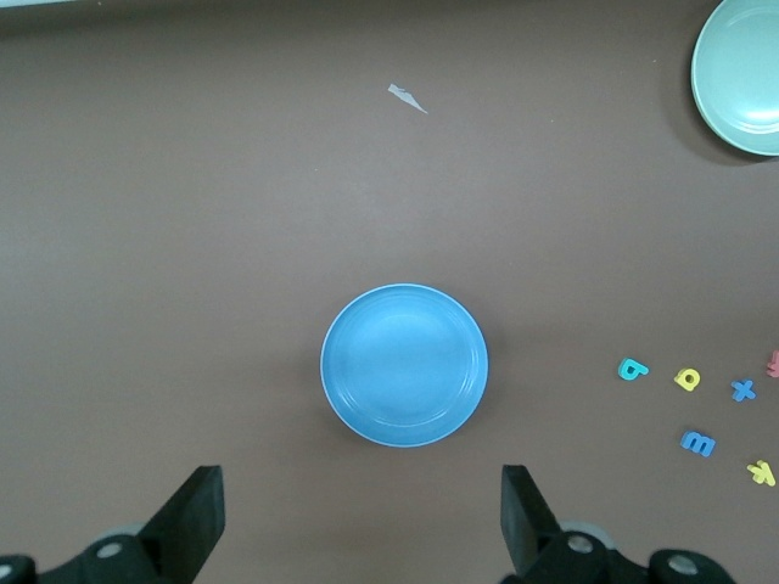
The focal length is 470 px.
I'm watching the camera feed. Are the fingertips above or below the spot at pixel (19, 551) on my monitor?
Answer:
Above.
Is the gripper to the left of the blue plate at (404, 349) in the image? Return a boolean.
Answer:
true
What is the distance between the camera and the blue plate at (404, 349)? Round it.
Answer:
58cm.
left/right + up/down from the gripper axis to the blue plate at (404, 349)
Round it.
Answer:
Right: 2cm, then down: 4cm.
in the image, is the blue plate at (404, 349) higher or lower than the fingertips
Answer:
Higher.
